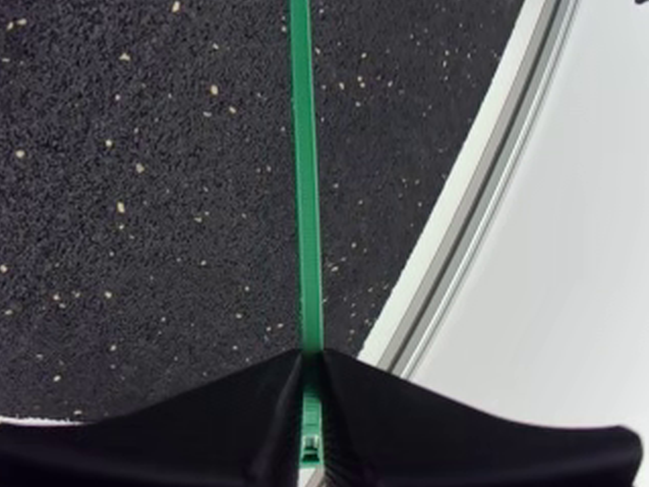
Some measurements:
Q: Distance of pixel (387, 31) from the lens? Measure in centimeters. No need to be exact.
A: Around 35 centimeters
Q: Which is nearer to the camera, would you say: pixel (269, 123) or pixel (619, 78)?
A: Pixel (269, 123)
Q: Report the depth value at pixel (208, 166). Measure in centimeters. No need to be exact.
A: Around 29 centimeters
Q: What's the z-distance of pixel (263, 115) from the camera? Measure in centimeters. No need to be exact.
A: Around 30 centimeters
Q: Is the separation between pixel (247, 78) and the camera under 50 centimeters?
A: Yes
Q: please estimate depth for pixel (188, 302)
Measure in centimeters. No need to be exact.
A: Around 32 centimeters
